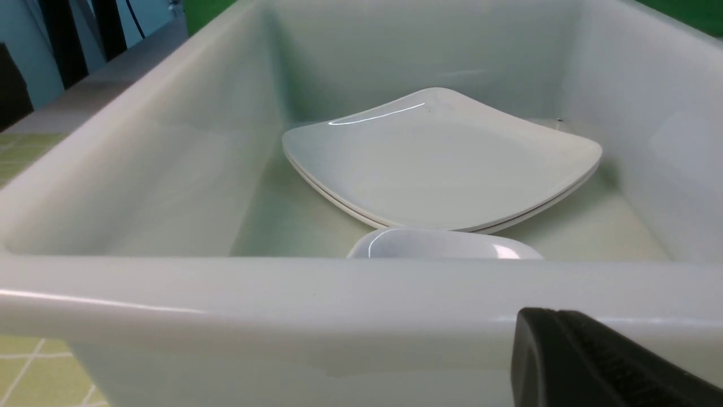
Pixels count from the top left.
Input: Please compare the plates at pixel 440,158 and the point at 563,196 and say which is nearer to the camera.
Output: point at 563,196
Input: Please tell me the depth of the point at 689,338 as seen from the camera. (Unit: cm) Number only.
Output: 13.0
Input: distance camera the point at 369,18
(Unit: cm) Number only.
Output: 55.2
Input: Which of the two, the point at 29,141 or the point at 452,154, is further from the camera?
Output: point at 29,141
Input: What depth would a depth sensor at the camera report for the point at 381,147? (Unit: cm) Number only.
Output: 50.6
Input: Less than 18 centimeters from the camera: is that where the point at 392,191 is? Write 1 for yes and 0 for no.
Output: 0
Input: dist the point at 381,147 to the plates at pixel 440,158? (Unit: cm) Number only.
Output: 5.9
Input: Checking: how far is the point at 369,18 from the point at 29,141? (Unit: cm) Number only.
Output: 40.8
